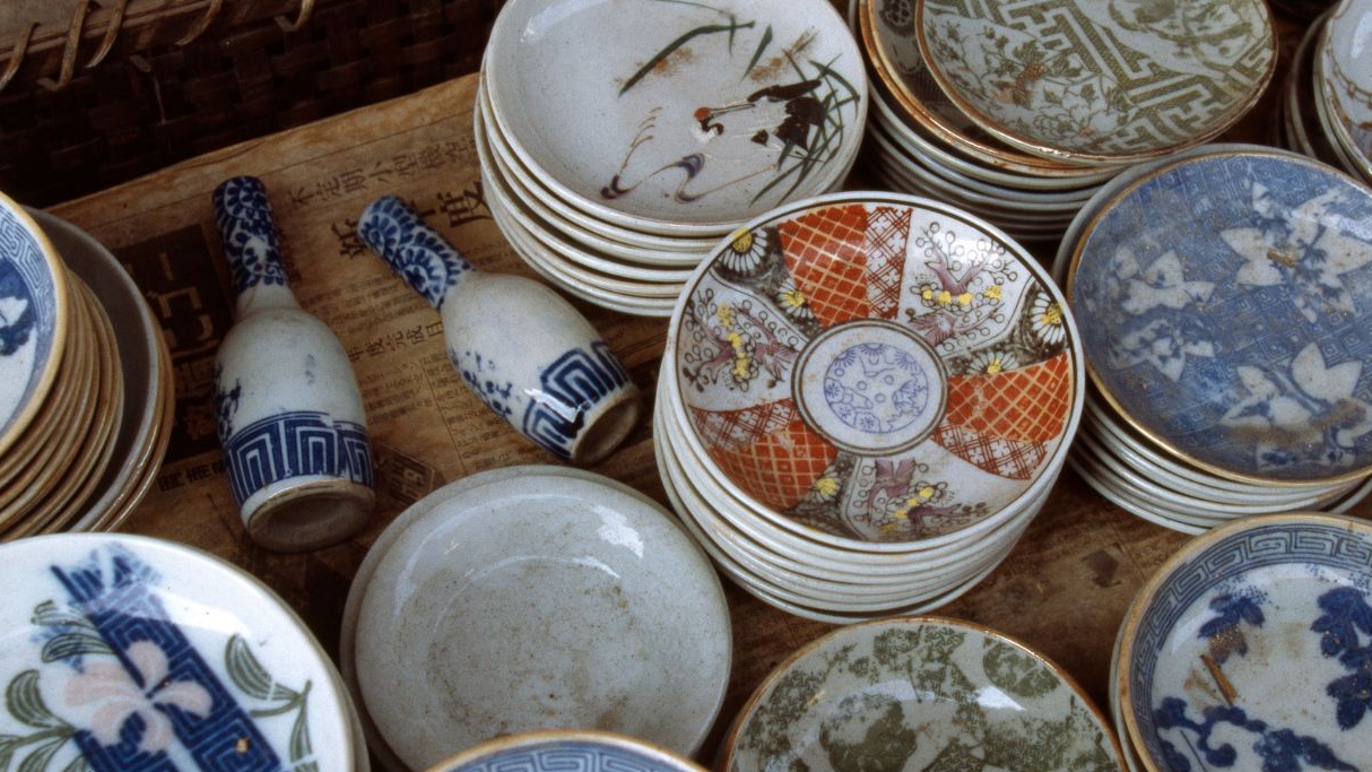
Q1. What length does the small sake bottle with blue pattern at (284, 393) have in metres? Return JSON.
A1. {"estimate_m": 0.109}

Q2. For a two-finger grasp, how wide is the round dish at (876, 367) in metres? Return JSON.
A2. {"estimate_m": 0.122}

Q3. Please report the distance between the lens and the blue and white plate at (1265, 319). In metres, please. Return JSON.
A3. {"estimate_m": 0.607}

